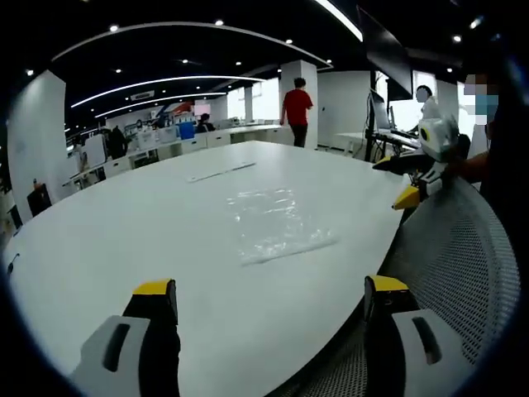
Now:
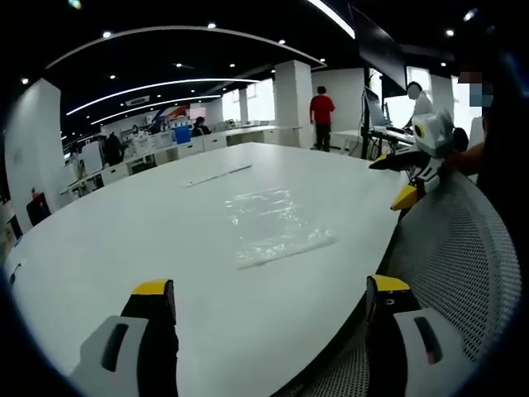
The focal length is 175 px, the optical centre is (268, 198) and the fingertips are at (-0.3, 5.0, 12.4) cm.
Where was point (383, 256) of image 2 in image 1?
[385, 257]
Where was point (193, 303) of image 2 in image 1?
[194, 300]
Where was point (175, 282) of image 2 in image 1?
[177, 281]
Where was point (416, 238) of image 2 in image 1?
[417, 241]
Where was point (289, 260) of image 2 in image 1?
[291, 259]
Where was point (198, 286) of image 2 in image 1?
[197, 284]
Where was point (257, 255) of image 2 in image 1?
[259, 253]
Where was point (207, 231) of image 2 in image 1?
[207, 230]
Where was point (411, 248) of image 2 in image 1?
[412, 250]
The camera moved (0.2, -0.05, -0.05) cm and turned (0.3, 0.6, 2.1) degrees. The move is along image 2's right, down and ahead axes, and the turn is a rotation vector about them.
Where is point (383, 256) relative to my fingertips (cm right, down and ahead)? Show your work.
Match in image 1: (385, 257)
Lens distortion: too large to triangulate
Estimated depth ≈ 23.4 cm
Right of the camera ≈ 19.3 cm
Down from the camera ≈ 9.7 cm
From the fingertips = (right, down, depth) - fingertips = (19.3, 9.7, 23.4) - (-0.3, 5.0, 12.4) = (19.6, 4.7, 11.0) cm
Between the fingers? no
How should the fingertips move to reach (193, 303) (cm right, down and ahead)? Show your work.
Match in image 1: (194, 300)
Lens distortion: too large to triangulate
Estimated depth ≈ 18.4 cm
Right of the camera ≈ -9.9 cm
Down from the camera ≈ 13.8 cm
From the fingertips = (right, down, depth) - fingertips = (-9.9, 13.8, 18.4) - (-0.3, 5.0, 12.4) = (-9.6, 8.8, 6.0) cm
Between the fingers? no
